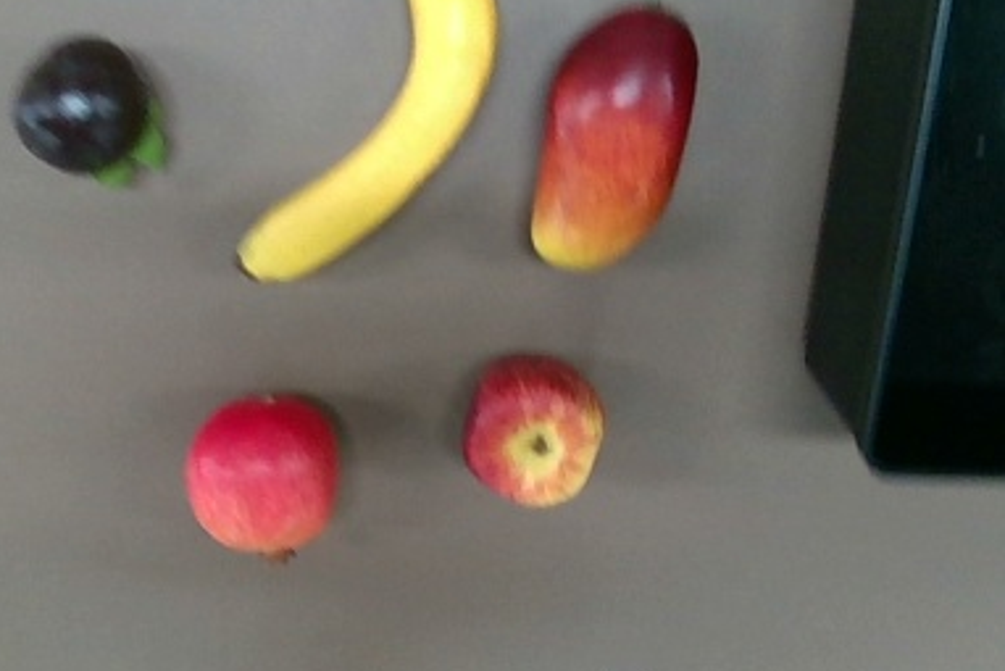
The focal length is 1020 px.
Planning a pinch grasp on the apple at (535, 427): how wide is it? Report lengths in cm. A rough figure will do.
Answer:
Approx. 6 centimeters.
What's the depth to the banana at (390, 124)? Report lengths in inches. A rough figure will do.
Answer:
Approx. 18 inches.
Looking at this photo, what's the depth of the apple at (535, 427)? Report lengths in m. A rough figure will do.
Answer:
Approx. 0.48 meters.
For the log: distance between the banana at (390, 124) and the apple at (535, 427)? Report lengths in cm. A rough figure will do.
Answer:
Approx. 15 centimeters.
